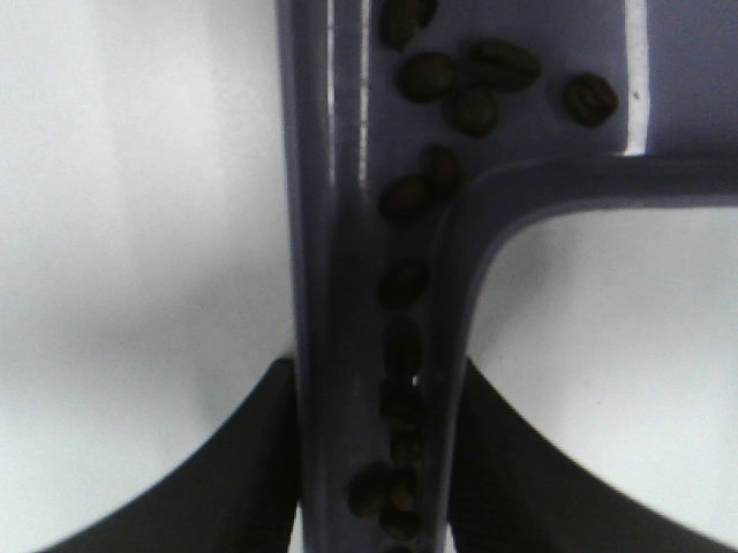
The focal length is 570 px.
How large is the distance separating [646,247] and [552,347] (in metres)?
0.029

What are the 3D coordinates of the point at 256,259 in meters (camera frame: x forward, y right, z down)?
(0.109, -0.021, 0.002)

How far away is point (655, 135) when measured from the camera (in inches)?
4.70

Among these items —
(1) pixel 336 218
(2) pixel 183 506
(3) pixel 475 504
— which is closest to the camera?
(2) pixel 183 506

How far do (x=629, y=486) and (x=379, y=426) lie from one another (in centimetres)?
6.7

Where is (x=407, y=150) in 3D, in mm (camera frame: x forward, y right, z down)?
(113, 8, -20)

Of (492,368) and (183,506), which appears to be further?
(492,368)

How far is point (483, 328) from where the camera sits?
123mm

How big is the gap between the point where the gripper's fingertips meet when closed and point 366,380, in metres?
0.006

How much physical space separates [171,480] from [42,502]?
75mm

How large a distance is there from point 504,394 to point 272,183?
0.070 metres

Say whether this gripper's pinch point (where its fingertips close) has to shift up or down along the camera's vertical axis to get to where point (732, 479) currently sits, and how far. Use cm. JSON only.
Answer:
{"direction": "down", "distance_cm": 2.6}

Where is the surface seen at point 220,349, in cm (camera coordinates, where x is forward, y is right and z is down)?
(11.7, -3.0, 2.0)

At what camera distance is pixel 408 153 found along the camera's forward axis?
0.372ft

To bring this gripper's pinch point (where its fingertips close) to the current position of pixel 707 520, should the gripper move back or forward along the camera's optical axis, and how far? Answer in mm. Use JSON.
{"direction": "forward", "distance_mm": 28}

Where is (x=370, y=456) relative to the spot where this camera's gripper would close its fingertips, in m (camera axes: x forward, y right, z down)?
(0.011, 0.001, 0.016)

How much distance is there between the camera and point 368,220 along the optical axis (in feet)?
0.381

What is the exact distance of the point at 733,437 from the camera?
138 mm

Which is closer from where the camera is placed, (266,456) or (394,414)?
(266,456)

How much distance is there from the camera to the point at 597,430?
13.5 centimetres

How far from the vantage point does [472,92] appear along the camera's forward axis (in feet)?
0.356

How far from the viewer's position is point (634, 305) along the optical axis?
0.123 meters

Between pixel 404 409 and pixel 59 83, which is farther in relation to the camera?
pixel 404 409

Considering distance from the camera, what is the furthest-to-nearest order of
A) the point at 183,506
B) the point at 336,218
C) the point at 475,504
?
the point at 336,218, the point at 475,504, the point at 183,506

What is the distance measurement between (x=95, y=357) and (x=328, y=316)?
0.047 metres

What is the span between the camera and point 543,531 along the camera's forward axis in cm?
6.2
